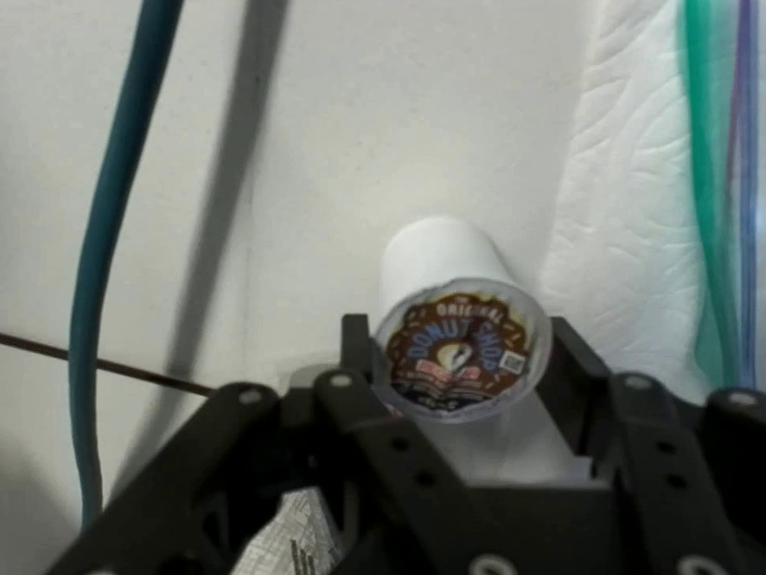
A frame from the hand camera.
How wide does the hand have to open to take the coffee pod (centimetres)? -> 4.3 cm
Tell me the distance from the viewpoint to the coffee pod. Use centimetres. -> 15.1 cm
